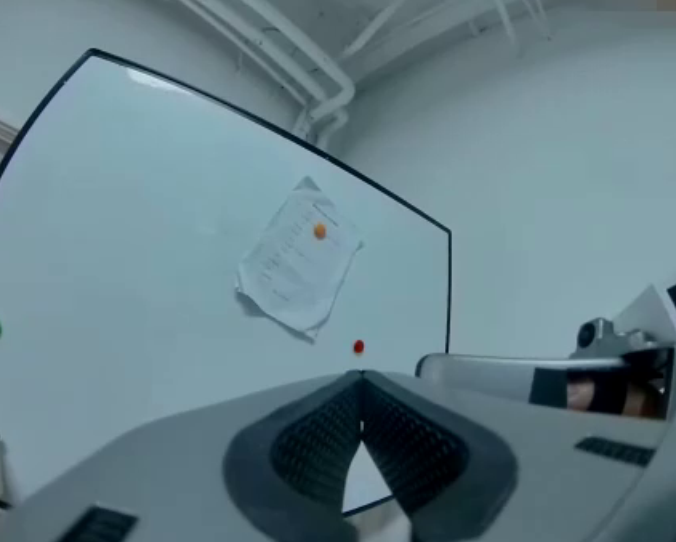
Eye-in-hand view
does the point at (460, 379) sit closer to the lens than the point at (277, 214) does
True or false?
true
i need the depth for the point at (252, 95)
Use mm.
1343 mm
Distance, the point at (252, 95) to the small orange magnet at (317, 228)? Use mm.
1440 mm
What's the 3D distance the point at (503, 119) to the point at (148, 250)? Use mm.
1602 mm
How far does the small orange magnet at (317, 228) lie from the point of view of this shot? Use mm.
538 mm
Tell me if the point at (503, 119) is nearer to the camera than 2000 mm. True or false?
true
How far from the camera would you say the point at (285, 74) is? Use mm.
1378 mm
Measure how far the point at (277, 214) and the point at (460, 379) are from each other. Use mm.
454 mm
